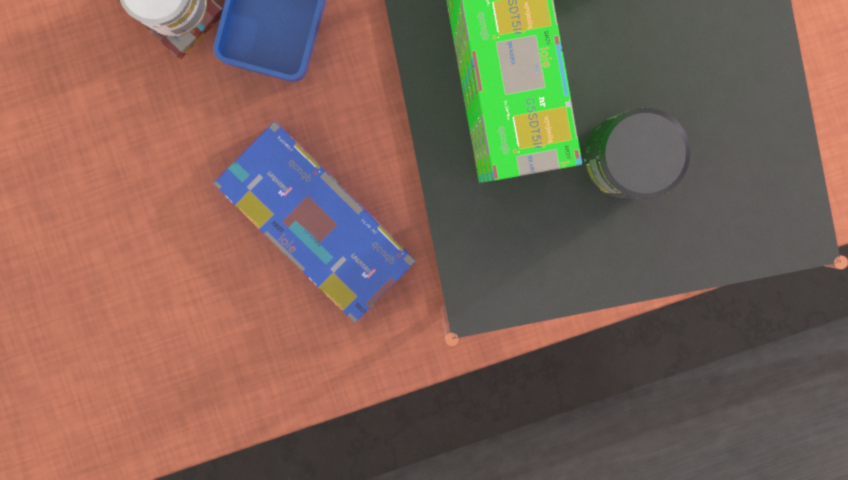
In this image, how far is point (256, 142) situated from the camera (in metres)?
1.552

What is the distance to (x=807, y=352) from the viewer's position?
2.058 metres

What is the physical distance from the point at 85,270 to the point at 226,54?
0.853 feet

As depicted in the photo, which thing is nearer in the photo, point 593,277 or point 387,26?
point 593,277

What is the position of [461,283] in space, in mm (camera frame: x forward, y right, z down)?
(1263, 30, 35)

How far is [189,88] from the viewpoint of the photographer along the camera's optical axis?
5.201ft

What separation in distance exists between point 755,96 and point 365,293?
47.0cm

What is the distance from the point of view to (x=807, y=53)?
1584mm

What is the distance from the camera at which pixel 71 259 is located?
5.219 feet

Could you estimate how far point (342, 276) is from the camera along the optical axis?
1556mm

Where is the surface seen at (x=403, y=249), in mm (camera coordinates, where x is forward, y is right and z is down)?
(1556, -20, 9)

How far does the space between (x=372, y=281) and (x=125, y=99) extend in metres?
0.310

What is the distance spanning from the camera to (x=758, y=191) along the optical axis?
49.64 inches

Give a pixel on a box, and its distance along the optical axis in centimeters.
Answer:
(314, 221), 155.5 centimeters

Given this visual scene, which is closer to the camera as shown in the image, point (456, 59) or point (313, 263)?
point (456, 59)

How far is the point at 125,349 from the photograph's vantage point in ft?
5.228

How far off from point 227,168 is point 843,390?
2.397 ft

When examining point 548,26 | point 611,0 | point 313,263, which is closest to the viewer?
point 548,26
